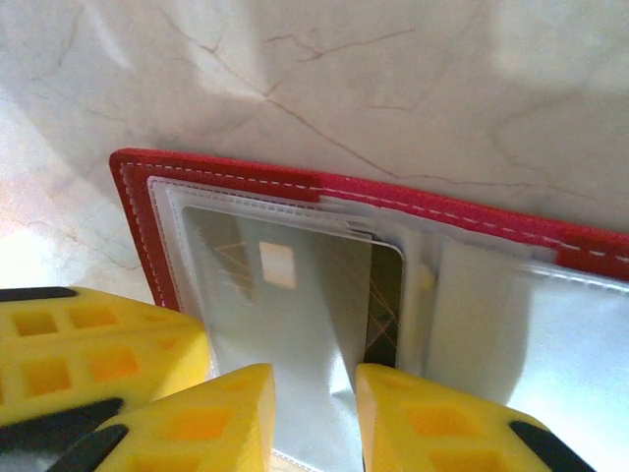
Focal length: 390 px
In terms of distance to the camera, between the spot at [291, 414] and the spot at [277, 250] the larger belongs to the spot at [291, 414].
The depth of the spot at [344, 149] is 7.3 cm.
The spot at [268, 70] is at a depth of 7.3 cm.
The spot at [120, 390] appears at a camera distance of 7.8 cm.
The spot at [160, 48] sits 8.4 cm from the camera.
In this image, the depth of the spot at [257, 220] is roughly 8.8 cm.
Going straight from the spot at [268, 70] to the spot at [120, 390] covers 7.0 cm.
